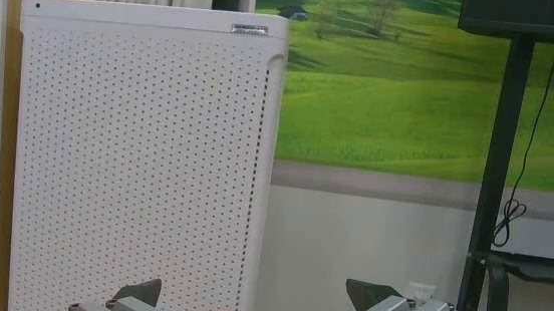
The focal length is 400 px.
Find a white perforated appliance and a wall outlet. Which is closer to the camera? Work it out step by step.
White perforated appliance: pixel (149, 107), depth ~ 79.6 cm
Wall outlet: pixel (419, 291), depth ~ 126.7 cm
Compare the depths: 79.6 < 126.7
Closer to the camera: white perforated appliance
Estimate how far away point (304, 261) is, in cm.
131.5
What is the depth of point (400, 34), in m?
1.186
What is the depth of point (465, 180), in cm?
121.0
